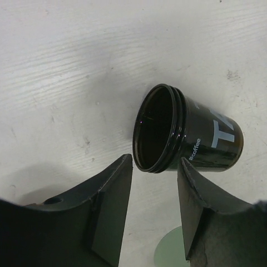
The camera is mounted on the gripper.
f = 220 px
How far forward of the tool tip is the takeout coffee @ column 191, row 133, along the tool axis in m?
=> 0.039 m forward.
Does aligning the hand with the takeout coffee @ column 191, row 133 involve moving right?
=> Yep
